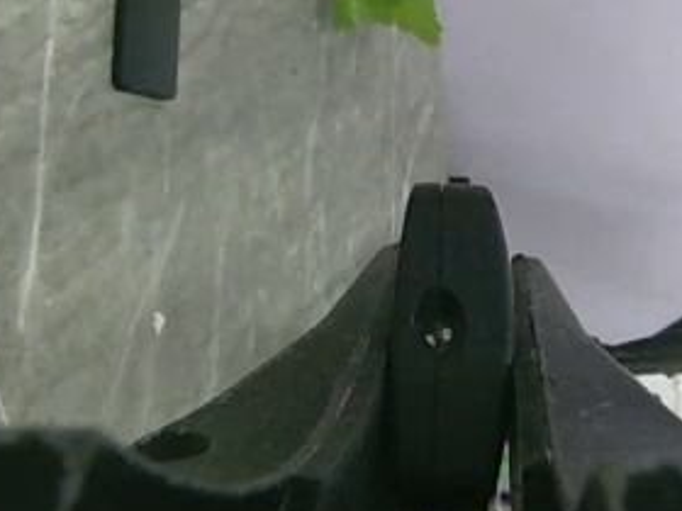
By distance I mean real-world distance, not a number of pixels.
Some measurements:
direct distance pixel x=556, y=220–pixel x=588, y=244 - 0.035 metres
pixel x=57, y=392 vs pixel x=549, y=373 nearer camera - pixel x=549, y=373
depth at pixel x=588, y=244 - 0.811 metres
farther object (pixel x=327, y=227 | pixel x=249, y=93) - pixel x=327, y=227
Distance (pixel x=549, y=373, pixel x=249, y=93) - 0.402 metres
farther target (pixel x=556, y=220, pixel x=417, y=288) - pixel x=556, y=220
